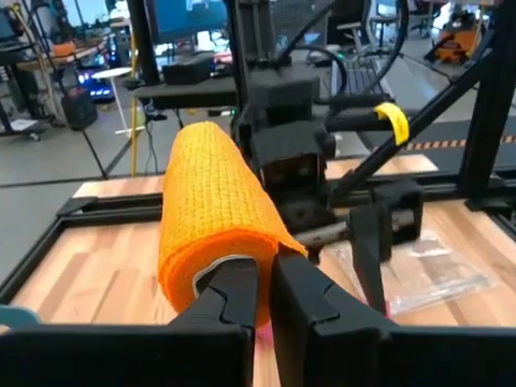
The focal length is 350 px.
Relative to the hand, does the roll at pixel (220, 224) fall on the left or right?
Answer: Left
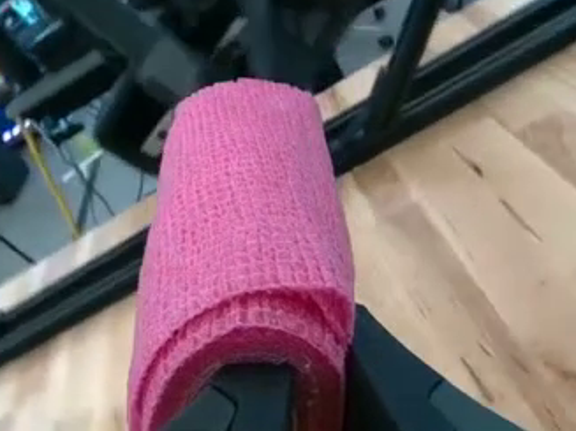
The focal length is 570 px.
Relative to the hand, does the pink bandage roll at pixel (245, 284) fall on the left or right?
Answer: Left
